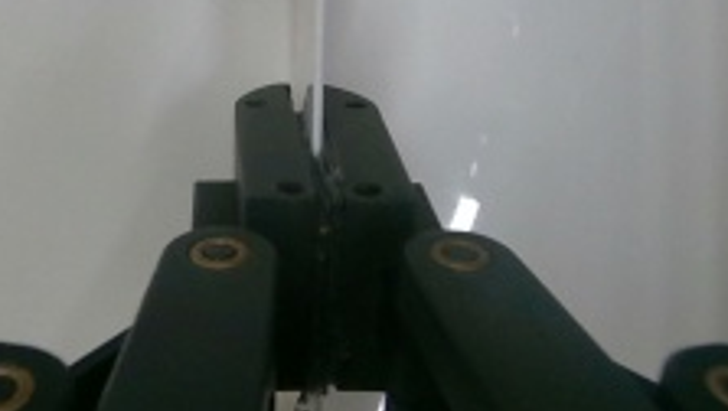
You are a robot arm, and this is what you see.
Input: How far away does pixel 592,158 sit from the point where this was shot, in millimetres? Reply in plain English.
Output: The distance from the camera to pixel 592,158 is 181 millimetres.
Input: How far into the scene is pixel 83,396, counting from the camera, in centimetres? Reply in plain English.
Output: The camera sees pixel 83,396 at a depth of 6.2 centimetres.
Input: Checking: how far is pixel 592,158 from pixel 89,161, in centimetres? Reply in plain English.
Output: Pixel 89,161 lies at a distance from pixel 592,158 of about 12.1 centimetres.
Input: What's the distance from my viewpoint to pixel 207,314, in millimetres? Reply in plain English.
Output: In this image, the depth of pixel 207,314 is roughly 68 millimetres.
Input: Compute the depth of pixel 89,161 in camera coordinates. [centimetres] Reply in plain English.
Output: The camera is separated from pixel 89,161 by 16.0 centimetres.
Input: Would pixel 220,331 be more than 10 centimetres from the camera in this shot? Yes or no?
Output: No.
